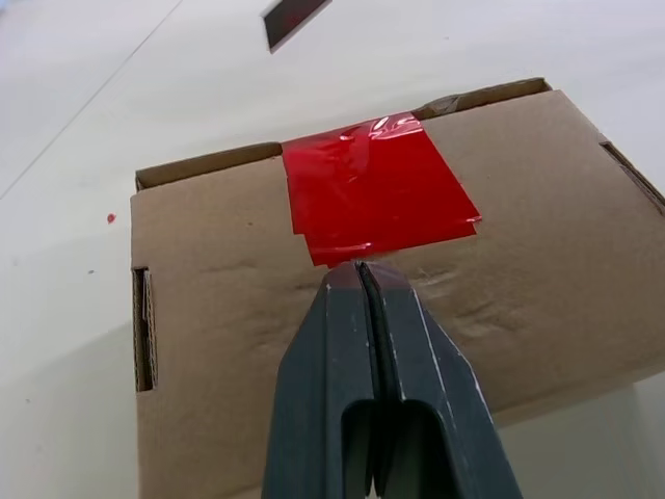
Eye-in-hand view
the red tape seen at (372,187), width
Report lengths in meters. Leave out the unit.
0.049
